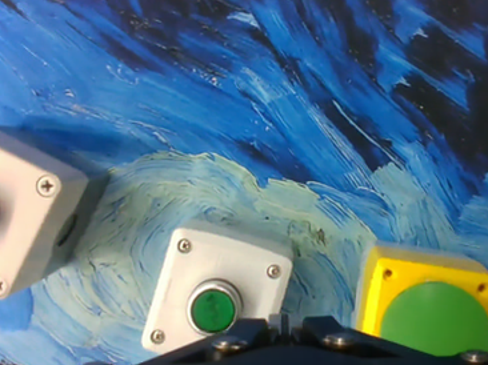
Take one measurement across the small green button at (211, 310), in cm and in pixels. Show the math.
True size ≈ 2.4 cm
Edges: (197, 328), (226, 293)
Size in pixels = sqrt((226 - 197)^2 + (328 - 293)^2) = 45 px
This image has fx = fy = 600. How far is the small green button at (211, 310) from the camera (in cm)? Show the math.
Depth = focal length * true size / size in pixels = 600 * 2.4 / 45 = 32.0 cm
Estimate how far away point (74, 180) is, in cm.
33.9
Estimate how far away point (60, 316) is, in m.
0.41
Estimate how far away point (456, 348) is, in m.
0.32
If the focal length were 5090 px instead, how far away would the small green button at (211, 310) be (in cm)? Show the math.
Depth = focal length * true size / size in pixels = 5090 * 2.4 / 45 = 271.5 cm
